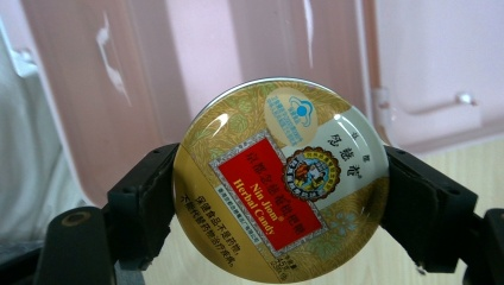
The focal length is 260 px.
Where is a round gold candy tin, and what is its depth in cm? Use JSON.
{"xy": [281, 181], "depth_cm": 6.8}
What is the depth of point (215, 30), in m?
0.239
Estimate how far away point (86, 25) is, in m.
0.231
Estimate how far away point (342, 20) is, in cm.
24.4
